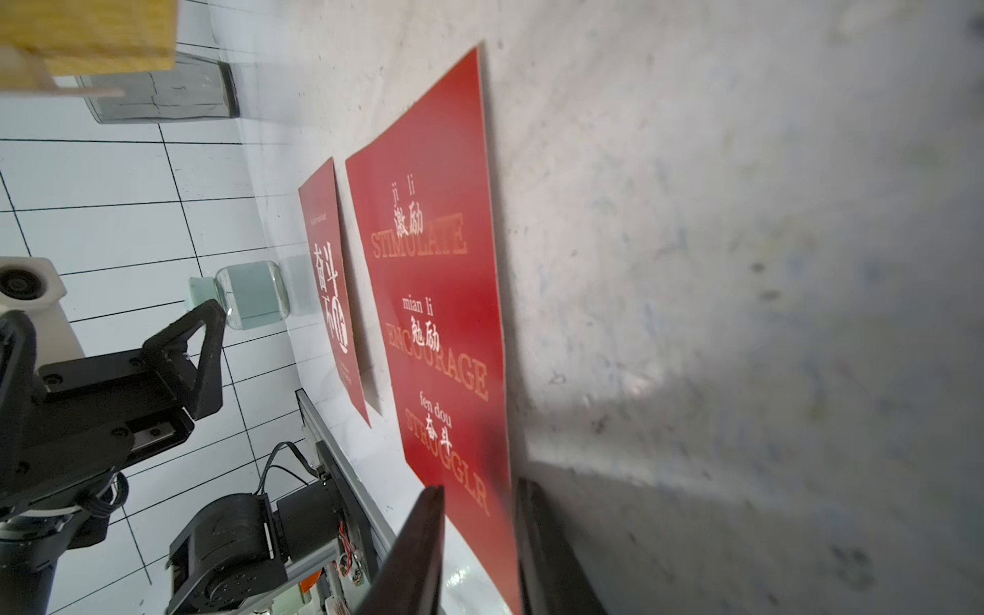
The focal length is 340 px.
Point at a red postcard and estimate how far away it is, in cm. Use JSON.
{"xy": [319, 199], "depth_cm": 20.7}
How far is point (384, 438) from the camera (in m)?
0.20
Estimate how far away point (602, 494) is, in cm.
7.2
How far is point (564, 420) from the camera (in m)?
0.08
